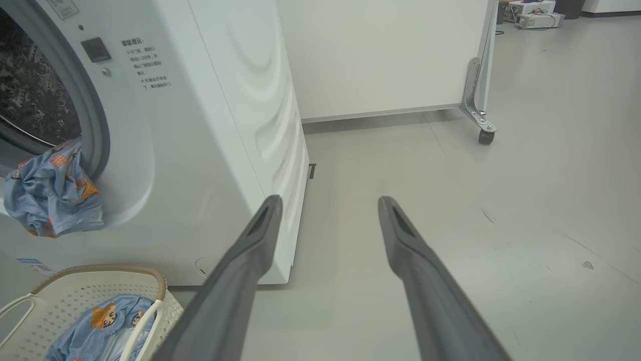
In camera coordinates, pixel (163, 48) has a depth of 9.0 in.
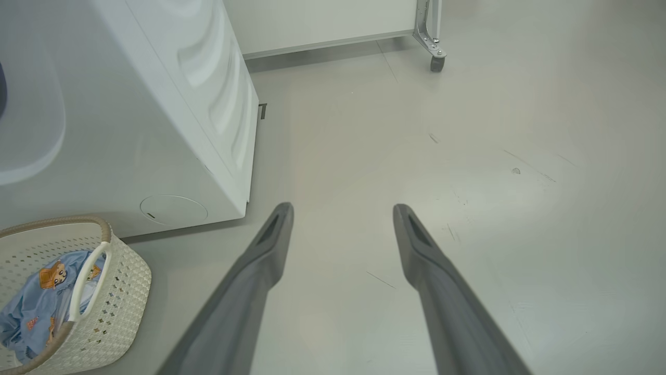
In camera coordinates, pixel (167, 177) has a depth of 16.1 in.
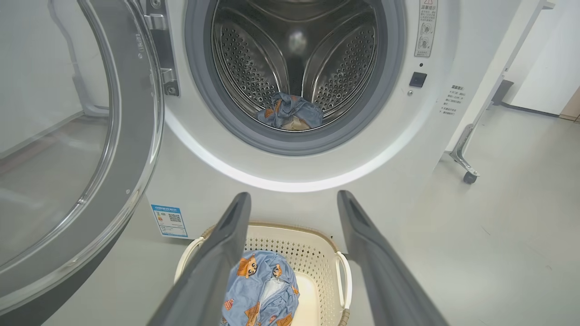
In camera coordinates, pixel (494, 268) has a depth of 28.5 in.
